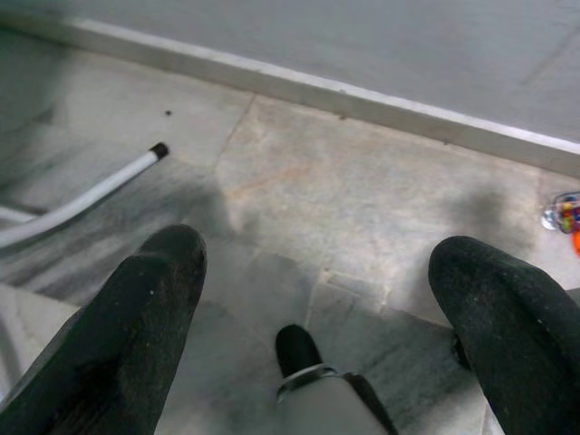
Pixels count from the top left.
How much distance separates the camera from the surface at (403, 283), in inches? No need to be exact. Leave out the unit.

25

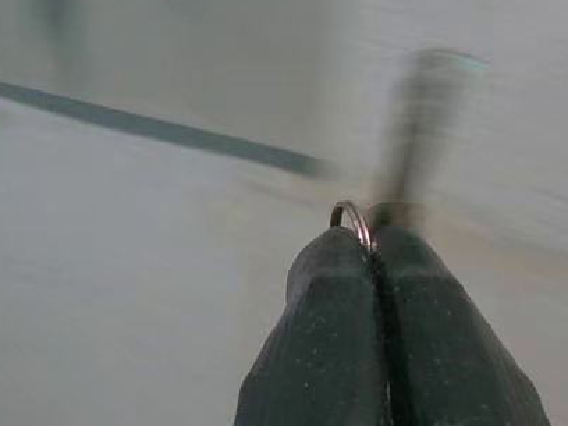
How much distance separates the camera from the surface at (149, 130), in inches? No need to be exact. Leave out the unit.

10

